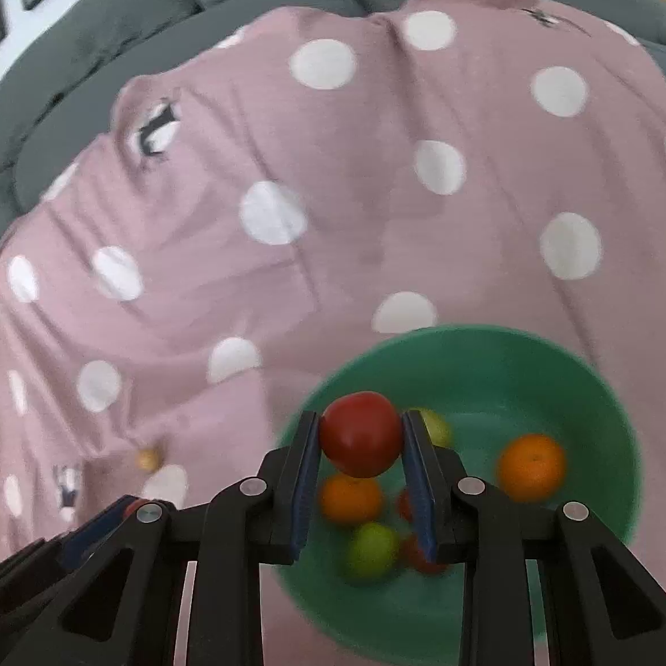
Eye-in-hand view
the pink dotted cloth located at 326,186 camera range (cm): 34.4
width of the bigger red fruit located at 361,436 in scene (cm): 2.7
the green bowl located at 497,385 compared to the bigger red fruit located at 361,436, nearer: bigger red fruit
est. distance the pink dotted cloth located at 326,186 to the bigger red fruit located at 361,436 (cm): 30.2
